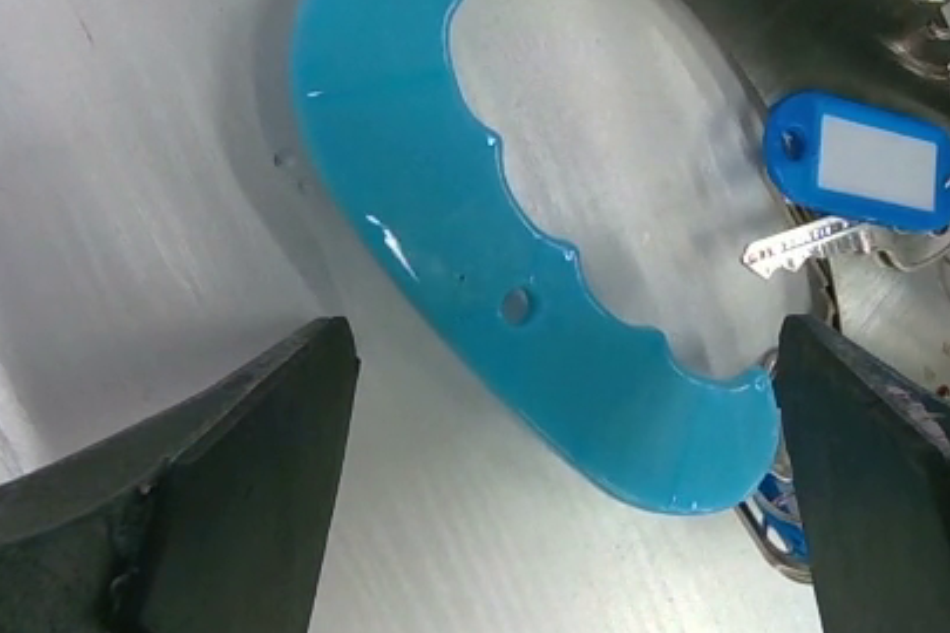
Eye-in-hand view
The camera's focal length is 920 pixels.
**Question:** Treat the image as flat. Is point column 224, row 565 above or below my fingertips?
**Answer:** Below.

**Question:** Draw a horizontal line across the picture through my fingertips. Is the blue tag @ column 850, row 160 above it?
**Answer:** Yes.

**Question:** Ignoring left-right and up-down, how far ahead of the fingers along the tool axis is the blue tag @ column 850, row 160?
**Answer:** Approximately 3.8 cm.

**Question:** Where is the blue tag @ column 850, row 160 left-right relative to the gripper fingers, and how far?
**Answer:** 5.4 cm right.

